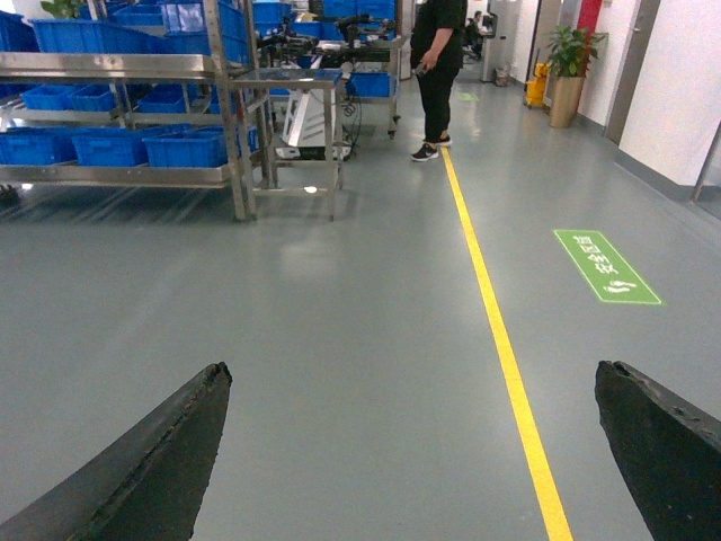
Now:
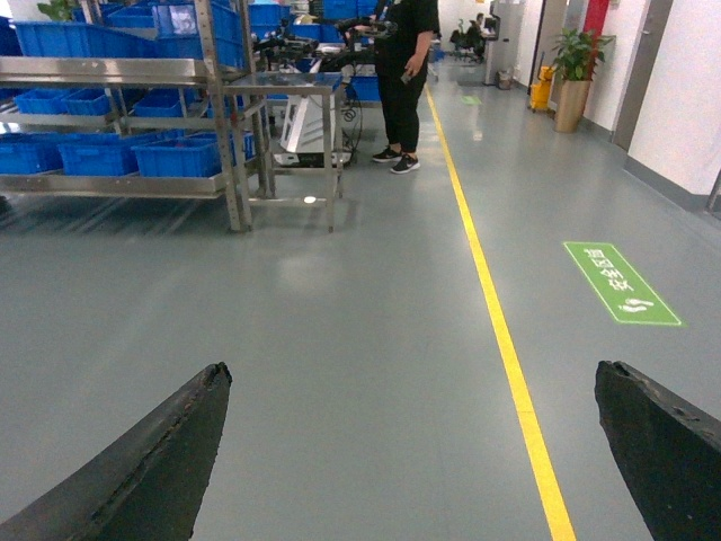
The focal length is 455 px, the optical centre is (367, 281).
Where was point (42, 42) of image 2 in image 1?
[58, 38]
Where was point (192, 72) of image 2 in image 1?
[200, 67]
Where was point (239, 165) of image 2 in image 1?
[244, 157]
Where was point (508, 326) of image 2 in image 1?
[499, 305]
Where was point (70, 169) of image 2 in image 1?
[83, 160]
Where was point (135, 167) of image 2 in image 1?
[146, 158]
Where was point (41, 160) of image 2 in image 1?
[55, 152]
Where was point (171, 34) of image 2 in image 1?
[179, 31]
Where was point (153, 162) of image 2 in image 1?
[163, 153]
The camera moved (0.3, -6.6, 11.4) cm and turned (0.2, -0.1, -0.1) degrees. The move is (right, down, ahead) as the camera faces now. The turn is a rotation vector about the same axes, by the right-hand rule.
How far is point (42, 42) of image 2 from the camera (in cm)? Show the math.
Match in image 1: (58, 38)
Lens distortion: small
Corrected for the turn = (58, 38) rotated by (-0.2, 0.1, 0.1) degrees = (60, 40)
Shift in x = 60 - 42 = 18 px
Pixels from centre = 60 - 367 = -307 px
Depth = (focal length * move right - pixels from centre * move ahead) / shift = (455 * 0.3 - (-307) * 11.4) / 18 = (136.5 - (-3499.8)) / 18 = 3636.3 / 18 = 202.0 cm
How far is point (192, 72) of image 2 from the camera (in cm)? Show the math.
Match in image 1: (200, 67)
Lens distortion: small
Corrected for the turn = (200, 67) rotated by (-0.2, 0.1, 0.1) degrees = (202, 69)
Shift in x = 202 - 192 = 10 px
Pixels from centre = 202 - 367 = -165 px
Depth = (focal length * move right - pixels from centre * move ahead) / shift = (455 * 0.3 - (-165) * 11.4) / 10 = (136.5 - (-1881)) / 10 = 2017.5 / 10 = 201.8 cm
